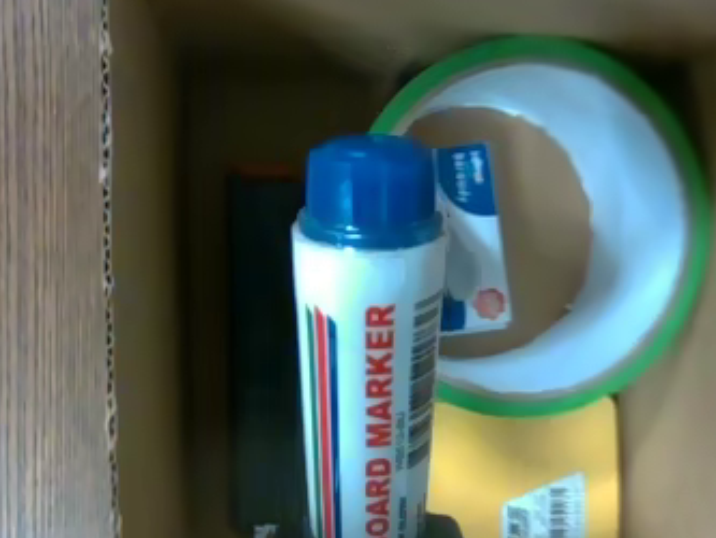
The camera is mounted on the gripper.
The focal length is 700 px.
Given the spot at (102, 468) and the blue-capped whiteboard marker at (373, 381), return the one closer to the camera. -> the blue-capped whiteboard marker at (373, 381)
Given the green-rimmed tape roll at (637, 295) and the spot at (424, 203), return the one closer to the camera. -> the spot at (424, 203)
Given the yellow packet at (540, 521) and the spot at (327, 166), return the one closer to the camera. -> the spot at (327, 166)
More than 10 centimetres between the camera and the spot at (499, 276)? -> yes
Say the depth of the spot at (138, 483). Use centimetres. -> 12.2 centimetres
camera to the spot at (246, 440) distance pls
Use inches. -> 6.8 inches
